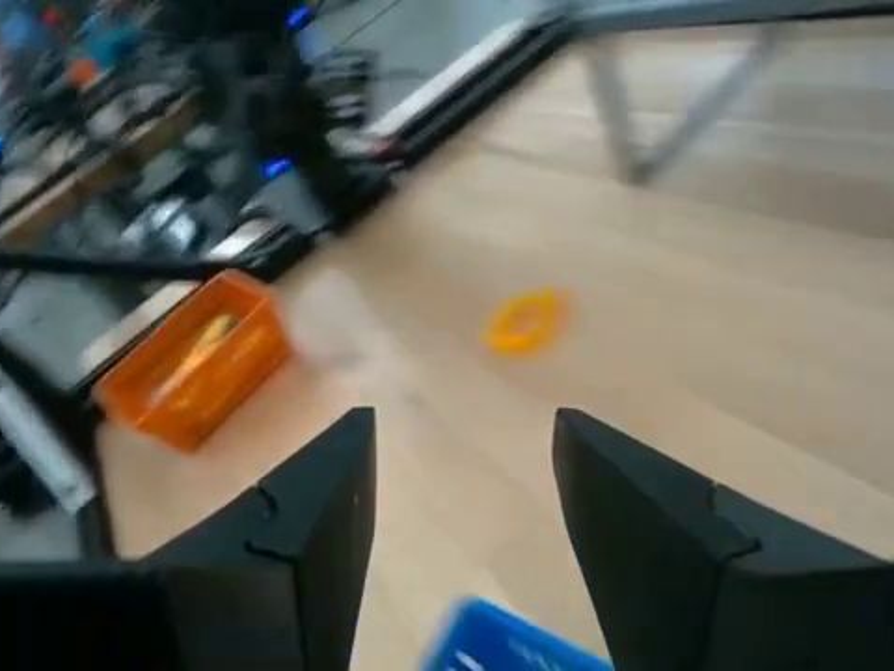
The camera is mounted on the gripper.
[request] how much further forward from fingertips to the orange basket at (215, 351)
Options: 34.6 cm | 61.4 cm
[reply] 34.6 cm
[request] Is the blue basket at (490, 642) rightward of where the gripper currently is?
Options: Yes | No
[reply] Yes
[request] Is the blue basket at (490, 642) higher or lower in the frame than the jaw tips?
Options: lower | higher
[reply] lower
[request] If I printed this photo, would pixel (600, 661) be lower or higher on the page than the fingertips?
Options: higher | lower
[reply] lower
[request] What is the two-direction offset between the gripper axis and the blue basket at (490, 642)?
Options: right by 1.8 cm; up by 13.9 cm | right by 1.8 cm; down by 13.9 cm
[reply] right by 1.8 cm; down by 13.9 cm
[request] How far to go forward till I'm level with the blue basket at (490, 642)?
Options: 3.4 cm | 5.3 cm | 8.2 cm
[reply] 8.2 cm
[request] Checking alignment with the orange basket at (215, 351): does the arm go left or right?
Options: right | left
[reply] left
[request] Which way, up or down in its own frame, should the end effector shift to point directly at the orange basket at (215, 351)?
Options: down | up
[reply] down
